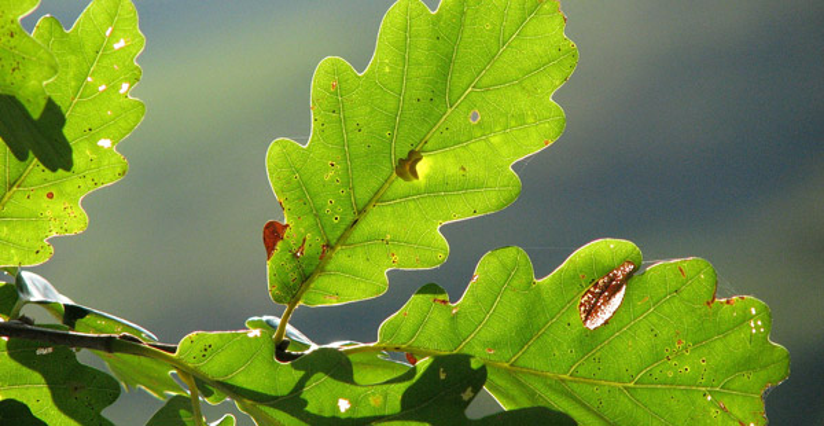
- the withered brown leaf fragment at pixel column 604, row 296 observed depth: 11.4 inches
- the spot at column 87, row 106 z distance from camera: 12.0 inches
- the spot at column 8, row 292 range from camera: 13.1 inches
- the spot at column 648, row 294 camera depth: 11.4 inches
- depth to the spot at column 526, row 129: 11.4 inches
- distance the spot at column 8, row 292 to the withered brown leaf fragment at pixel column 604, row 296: 6.4 inches
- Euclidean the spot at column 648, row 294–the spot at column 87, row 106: 5.8 inches
